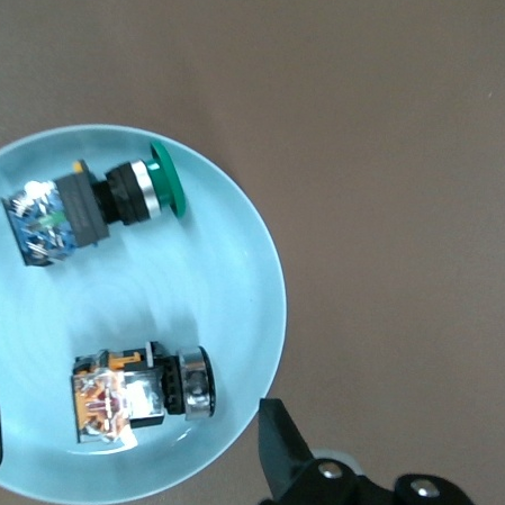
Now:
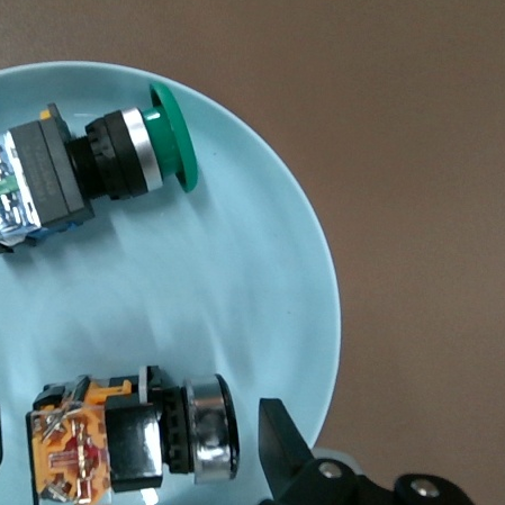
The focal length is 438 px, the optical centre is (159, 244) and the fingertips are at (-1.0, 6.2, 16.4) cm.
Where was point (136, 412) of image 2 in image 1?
[145, 374]
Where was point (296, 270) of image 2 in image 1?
[256, 271]
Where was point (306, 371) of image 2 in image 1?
[263, 342]
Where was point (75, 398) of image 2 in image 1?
[102, 365]
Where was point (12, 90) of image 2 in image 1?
[48, 143]
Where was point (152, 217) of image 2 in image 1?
[152, 234]
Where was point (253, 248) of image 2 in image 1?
[225, 255]
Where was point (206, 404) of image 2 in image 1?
[193, 367]
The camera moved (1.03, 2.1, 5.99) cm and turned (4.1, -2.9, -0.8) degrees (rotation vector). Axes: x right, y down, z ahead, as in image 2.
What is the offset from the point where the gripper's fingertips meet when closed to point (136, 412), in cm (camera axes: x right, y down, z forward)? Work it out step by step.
Match in image 1: (145, 374)
Lens distortion: small
Without the rotation = (145, 374) rotated by (-4.1, 2.9, 0.8) degrees = (165, 409)
Shift in x = 165 − 136 = 29 px
Pixels from centre = 165 − 159 = 6 px
Depth = (focal length × move right − pixels from centre × move ahead) / shift = (438 × 1.03 − 6 × 5.99) / 29 = (451.14 − 35.94) / 29 = 415.2 / 29 = 14.3 cm
Right of the camera = (x − centre x) × depth / focal length = (136 − 159) × 14.3 / 438 = -0.8 cm
Down from the camera = (y − centre y) × depth / focal length = (412 − 244) × 14.3 / 438 = 5.5 cm
From the fingertips = (right, down, depth) − fingertips = (-0.8, 5.5, 14.3) − (-1.0, 6.2, 16.4) = (0.2, -0.7, -2.1) cm
Is that point where the fingertips would close? yes
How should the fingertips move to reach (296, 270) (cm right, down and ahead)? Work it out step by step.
Match in image 1: (256, 271)
Lens distortion: small
Without the rotation = (256, 271) rotated by (-4.1, 2.9, 0.8) degrees = (280, 305)
Shift in y = 305 − 270 = 35 px
Pixels from centre = 305 − 244 = 61 px
Depth = (focal length × move down − pixels from centre × move ahead) / shift = (438 × 2.1 − 61 × 5.99) / 35 = (919.8 − 365.39) / 35 = 554.41 / 35 = 15.8 cm
Right of the camera = (x − centre x) × depth / focal length = (296 − 159) × 15.8 / 438 = 4.9 cm
Down from the camera = (y − centre y) × depth / focal length = (270 − 244) × 15.8 / 438 = 0.9 cm
From the fingertips = (right, down, depth) − fingertips = (4.9, 0.9, 15.8) − (-1.0, 6.2, 16.4) = (5.9, -5.3, -0.6) cm
Is that point where the fingertips would close? no
